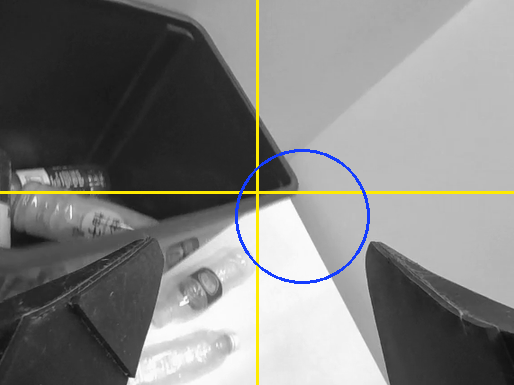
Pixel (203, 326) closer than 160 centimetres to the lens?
Yep.

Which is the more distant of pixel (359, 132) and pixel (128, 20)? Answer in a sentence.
My answer is pixel (359, 132).

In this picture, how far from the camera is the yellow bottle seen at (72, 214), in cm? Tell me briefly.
Somewhere near 47 centimetres.

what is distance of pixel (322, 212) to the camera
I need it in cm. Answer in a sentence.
I'd estimate 101 centimetres.

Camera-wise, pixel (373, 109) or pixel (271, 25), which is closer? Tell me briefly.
Pixel (271, 25).

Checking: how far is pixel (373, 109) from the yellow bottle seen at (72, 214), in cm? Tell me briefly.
Straight line: 69 centimetres.

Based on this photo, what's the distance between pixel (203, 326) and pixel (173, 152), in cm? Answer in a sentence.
I get 31 centimetres.

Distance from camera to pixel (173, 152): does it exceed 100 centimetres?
Nope.

